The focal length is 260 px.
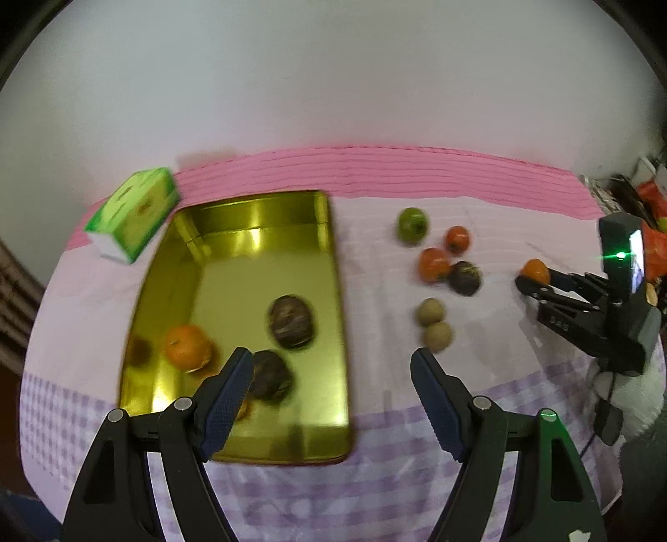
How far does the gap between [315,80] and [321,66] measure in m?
0.03

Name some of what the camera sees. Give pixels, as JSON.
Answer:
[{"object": "gold tin", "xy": [334, 292]}]

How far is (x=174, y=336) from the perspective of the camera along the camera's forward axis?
0.18m

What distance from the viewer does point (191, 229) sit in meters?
0.27

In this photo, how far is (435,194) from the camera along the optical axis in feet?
1.06

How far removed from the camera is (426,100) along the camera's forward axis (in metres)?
0.33

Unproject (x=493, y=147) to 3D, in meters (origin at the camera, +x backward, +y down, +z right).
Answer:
(-0.393, -0.274, 0.327)

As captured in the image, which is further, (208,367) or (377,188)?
(377,188)

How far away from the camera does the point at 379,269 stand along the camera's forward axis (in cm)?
25.3

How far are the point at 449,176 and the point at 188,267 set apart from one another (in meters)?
0.39

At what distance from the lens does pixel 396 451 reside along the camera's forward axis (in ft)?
0.52

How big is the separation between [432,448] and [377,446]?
1.73 inches

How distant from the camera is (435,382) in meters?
0.08

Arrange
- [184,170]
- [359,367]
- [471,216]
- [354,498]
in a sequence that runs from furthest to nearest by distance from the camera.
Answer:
[184,170]
[471,216]
[359,367]
[354,498]

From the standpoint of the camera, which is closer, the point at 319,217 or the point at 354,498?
the point at 354,498

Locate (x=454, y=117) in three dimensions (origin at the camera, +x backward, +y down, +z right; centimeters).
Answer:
(-35.1, -29.3, 21.8)

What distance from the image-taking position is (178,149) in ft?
1.16

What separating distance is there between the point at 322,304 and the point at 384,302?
56mm
